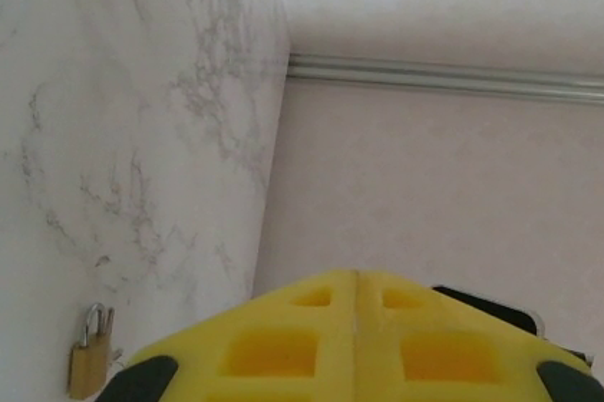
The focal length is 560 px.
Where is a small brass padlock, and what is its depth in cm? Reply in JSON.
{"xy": [89, 355], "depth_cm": 27.1}
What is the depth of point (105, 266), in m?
0.296
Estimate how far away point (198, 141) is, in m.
0.437
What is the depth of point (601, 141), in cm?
82.4
